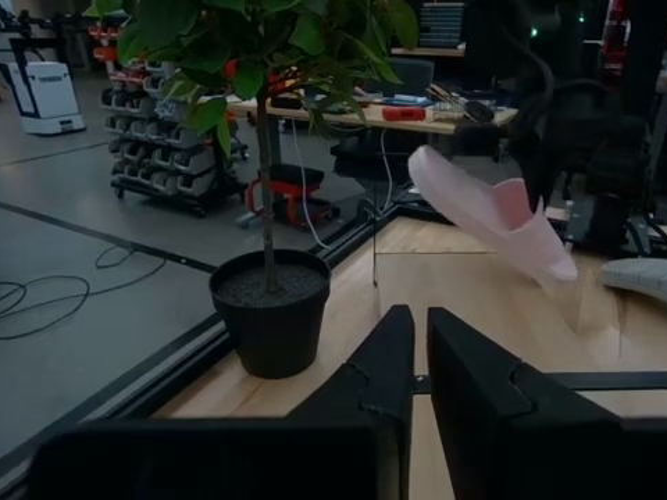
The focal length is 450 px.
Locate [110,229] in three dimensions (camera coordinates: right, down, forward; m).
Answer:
(-1.582, -0.143, 3.372)

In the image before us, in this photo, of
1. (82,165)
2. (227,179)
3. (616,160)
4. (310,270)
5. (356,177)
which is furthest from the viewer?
(82,165)

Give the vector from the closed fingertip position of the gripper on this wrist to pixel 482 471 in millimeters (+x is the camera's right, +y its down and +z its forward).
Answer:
(1, 13, -43)

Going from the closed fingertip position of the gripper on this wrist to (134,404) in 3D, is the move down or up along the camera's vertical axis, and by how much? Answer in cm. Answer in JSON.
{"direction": "down", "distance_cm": 12.3}

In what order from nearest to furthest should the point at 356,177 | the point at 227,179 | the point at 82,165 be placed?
the point at 356,177, the point at 227,179, the point at 82,165

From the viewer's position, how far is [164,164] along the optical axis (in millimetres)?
3586

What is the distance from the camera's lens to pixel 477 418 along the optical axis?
67mm

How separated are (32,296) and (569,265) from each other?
279.8cm

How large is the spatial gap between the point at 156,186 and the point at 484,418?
387.7 cm

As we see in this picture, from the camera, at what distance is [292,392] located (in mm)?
463

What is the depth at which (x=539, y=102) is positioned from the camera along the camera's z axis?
415mm

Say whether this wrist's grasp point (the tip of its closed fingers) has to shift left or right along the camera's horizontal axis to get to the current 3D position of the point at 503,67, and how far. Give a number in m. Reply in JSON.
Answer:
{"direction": "right", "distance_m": 0.129}

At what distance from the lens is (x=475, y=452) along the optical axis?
6.8 cm

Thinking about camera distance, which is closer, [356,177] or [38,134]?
[356,177]

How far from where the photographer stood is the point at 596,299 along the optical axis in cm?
59.2

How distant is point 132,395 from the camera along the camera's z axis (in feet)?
1.44

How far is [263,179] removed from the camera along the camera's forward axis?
1.421ft

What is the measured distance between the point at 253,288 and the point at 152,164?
11.449 ft

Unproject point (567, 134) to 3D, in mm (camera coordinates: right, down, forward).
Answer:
(220, -109, 403)

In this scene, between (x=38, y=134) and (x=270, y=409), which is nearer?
(x=270, y=409)

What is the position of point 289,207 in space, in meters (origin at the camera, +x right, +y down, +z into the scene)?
(-0.307, -0.306, 3.301)

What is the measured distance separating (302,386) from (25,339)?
2251 mm

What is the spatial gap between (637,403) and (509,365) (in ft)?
1.53

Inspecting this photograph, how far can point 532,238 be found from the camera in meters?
0.50

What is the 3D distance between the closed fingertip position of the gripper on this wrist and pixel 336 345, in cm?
43.0

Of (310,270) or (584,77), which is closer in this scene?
(584,77)
